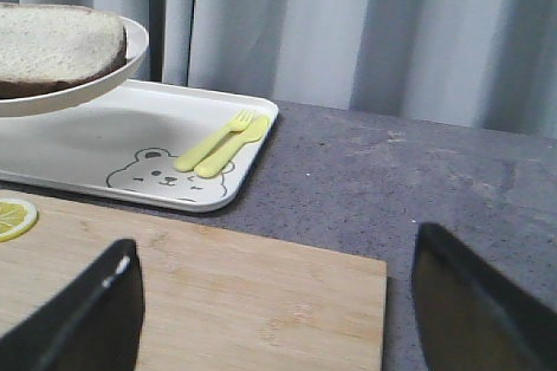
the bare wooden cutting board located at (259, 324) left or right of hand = Left
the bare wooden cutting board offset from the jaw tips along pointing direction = 20.2 cm
